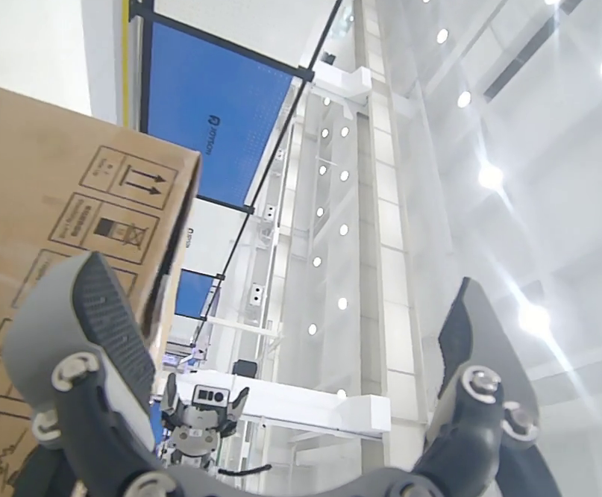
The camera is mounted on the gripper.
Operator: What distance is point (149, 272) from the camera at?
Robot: Somewhere near 0.190 meters.
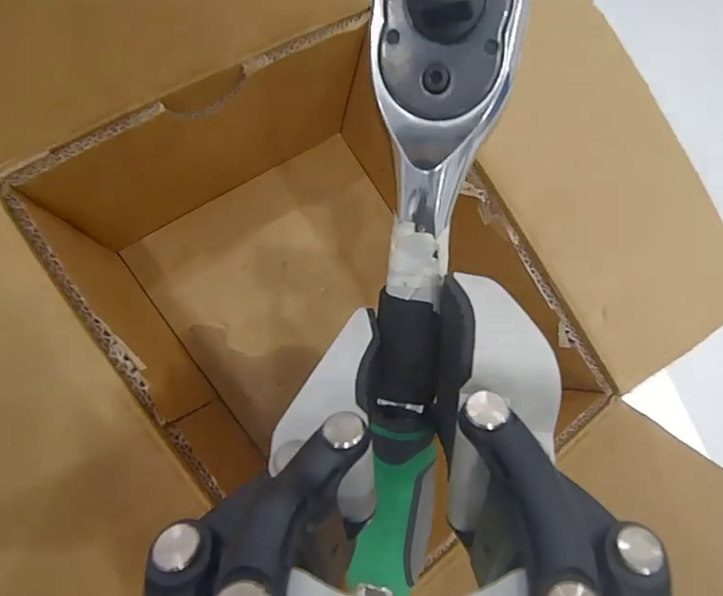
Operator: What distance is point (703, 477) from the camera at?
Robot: Somewhere near 0.232 meters.
